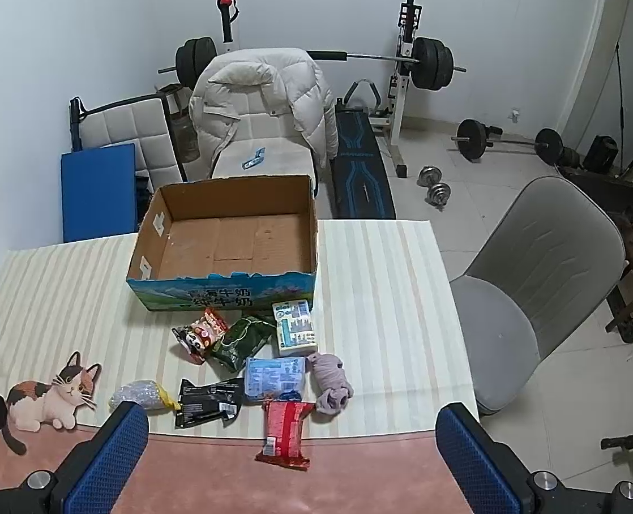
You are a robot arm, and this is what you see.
Measured from the camera, the closer of the surface at (x=312, y=24) and the surface at (x=223, y=279) is the surface at (x=223, y=279).
Along the camera's viewing axis, the surface at (x=501, y=216) is 1.86 m out.
Between the surface at (x=111, y=497) and the surface at (x=447, y=34), the lens is nearest to the surface at (x=111, y=497).
The distance from the camera to the surface at (x=240, y=20) comes out to 1.68 m.
The Euclidean distance from the surface at (x=240, y=20) to the surface at (x=312, y=24) measures 0.41 m.
The depth of the surface at (x=16, y=432) is 0.44 m.
